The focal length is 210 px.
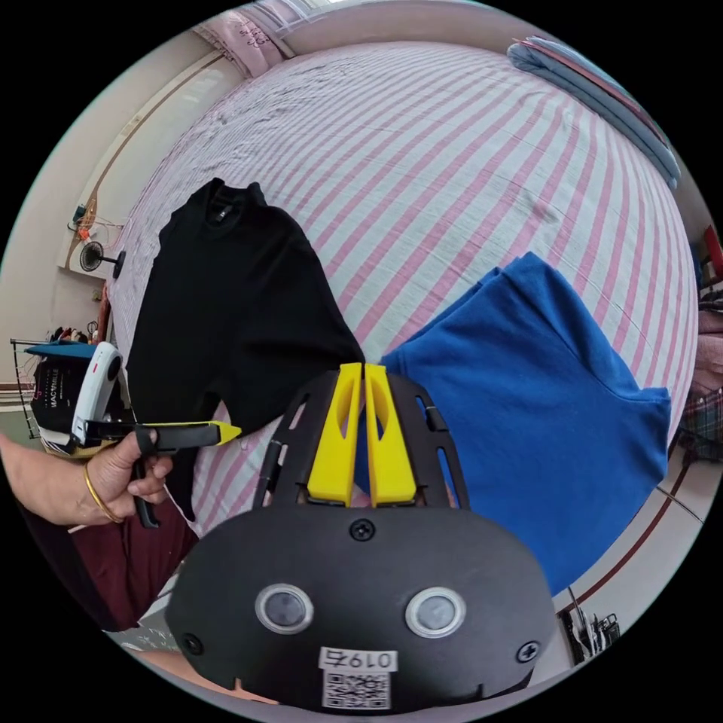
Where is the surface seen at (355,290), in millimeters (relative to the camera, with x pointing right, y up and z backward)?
(-10, 84, -221)

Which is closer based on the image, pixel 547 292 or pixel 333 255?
pixel 547 292

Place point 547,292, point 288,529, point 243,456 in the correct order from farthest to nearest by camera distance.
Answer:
point 243,456 → point 547,292 → point 288,529

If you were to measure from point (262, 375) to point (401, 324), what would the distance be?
0.178 meters

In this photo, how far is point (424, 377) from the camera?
0.179 meters

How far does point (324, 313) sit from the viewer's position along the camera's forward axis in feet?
0.737

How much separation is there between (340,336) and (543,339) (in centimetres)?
19.1

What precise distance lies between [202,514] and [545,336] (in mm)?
664

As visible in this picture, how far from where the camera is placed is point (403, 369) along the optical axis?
0.594ft

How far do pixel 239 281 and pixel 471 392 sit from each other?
0.333 metres

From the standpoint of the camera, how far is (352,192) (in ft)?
0.733

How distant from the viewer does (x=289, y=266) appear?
0.234m

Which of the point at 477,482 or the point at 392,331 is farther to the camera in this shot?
the point at 392,331

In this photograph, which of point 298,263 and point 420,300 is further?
point 298,263

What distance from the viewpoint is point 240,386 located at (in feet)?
0.847

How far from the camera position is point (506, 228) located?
0.169 meters

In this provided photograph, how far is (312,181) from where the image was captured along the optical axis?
9.52 inches

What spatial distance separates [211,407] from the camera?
28.7 centimetres

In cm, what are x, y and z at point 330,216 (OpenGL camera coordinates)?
(-4.4, 19.6, -23.3)

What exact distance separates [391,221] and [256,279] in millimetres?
192

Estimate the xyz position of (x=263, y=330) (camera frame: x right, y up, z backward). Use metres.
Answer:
(-0.128, 0.047, -0.247)

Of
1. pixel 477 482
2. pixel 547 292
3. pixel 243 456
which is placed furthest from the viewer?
pixel 243 456

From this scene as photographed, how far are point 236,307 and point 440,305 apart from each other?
27.2 centimetres
